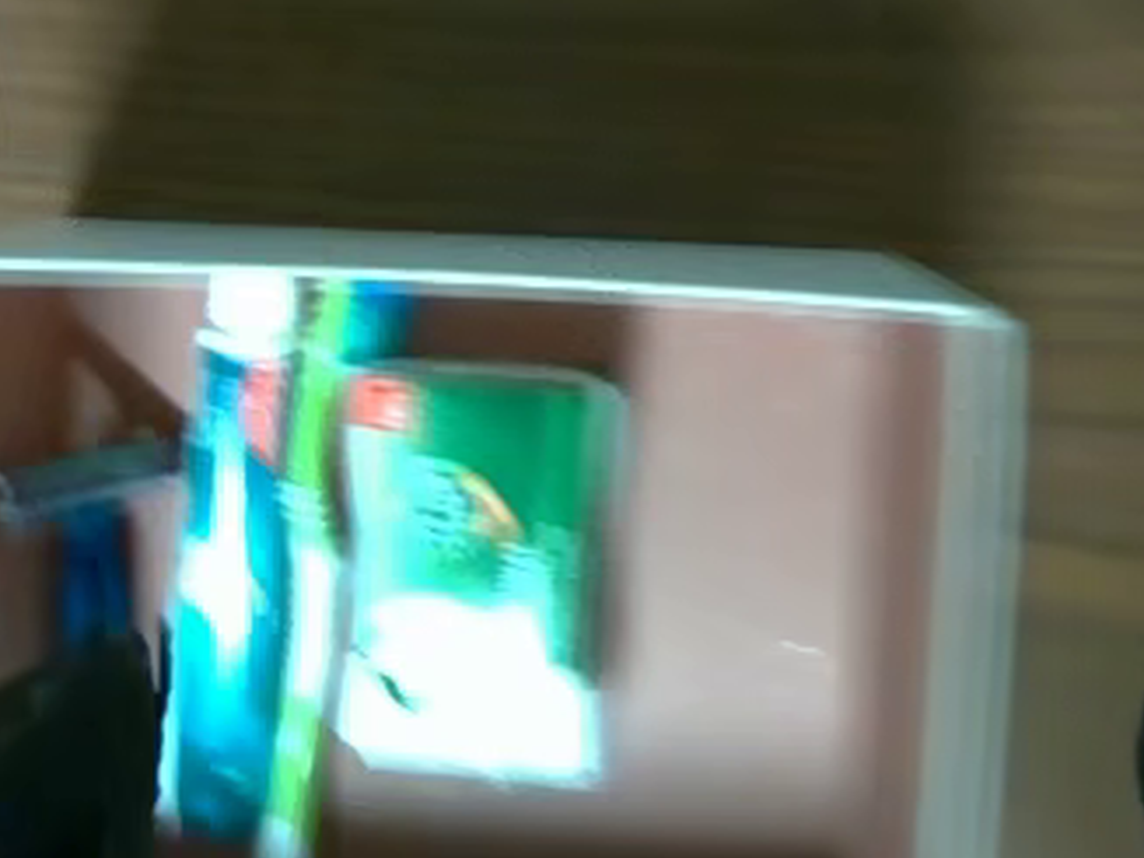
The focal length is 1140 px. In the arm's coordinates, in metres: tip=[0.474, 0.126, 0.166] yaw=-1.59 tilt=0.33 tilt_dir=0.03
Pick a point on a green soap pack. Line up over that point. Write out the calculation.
Green soap pack: at (484, 439)
Spot straight below the gripper: (663, 389)
Offset right in the image ~ -0.037 m
Offset up in the image ~ -0.007 m
Image right, in the arm's axes = (cos(yaw), sin(yaw)) = (cos(-1.59), sin(-1.59)) = (-0.019, -1.000)
Image up, in the arm's axes = (-sin(yaw), cos(yaw)) = (1.000, -0.019)
Move = offset right * image right + offset up * image up = -0.037 * (-0.019, -1.000) + (-0.007) * (1.000, -0.019) = (-0.006, 0.037) m
Target = tip + move = (0.474, 0.126) + (-0.006, 0.037) = (0.468, 0.163) m
Length of the move = sqrt((-0.006)**2 + 0.037**2) = 0.037 m
Lined up before moving (within 0.02 m)? 0.037 >= 0.02, so no
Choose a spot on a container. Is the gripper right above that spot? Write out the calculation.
Container: at (785, 817)
Spot straight below the gripper: (663, 389)
Offset right in the image ~ 0.030 m
Offset up in the image ~ -0.103 m
Image right, in the arm's axes = (cos(yaw), sin(yaw)) = (cos(-1.59), sin(-1.59)) = (-0.019, -1.000)
Image up, in the arm's axes = (-sin(yaw), cos(yaw)) = (1.000, -0.019)
Move = offset right * image right + offset up * image up = 0.030 * (-0.019, -1.000) + (-0.103) * (1.000, -0.019) = (-0.104, -0.028) m
Target = tip + move = (0.474, 0.126) + (-0.104, -0.028) = (0.370, 0.098) m
Length of the move = sqrt((-0.104)**2 + (-0.028)**2) = 0.108 m
Lined up (within 0.02 m)? 0.108 >= 0.02, so no
